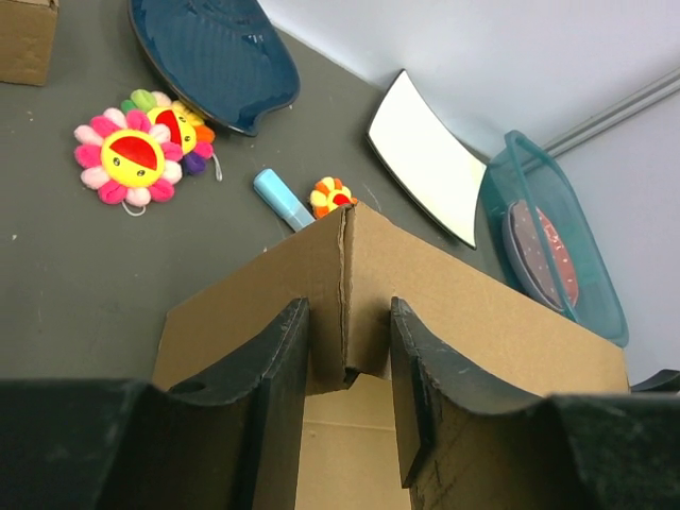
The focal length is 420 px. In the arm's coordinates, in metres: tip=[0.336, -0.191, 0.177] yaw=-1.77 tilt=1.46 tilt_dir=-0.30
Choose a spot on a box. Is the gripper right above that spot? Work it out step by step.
Box: at (29, 20)
Where the gripper would land: (348, 309)
Gap right in the image: about -0.144 m
Gap up in the image: about 0.174 m
Image right, in the arm's axes = (cos(yaw), sin(yaw)) = (cos(-1.77), sin(-1.77)) = (-0.198, -0.980)
Image up, in the arm's axes = (-sin(yaw), cos(yaw)) = (0.980, -0.198)
Move = gap right * image right + gap up * image up = -0.144 * (-0.198, -0.980) + 0.174 * (0.980, -0.198) = (0.199, 0.107) m
New position = tip + move = (0.336, -0.191) + (0.199, 0.107) = (0.535, -0.084) m
Distance to move = sqrt(0.199^2 + 0.107^2) = 0.226 m
Lined up (within 0.02 m)? 0.226 >= 0.02, so no
